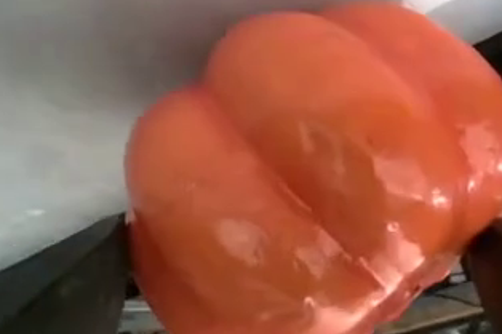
Tell me how wide the small ribbed orange pumpkin is. ~7.7 cm.
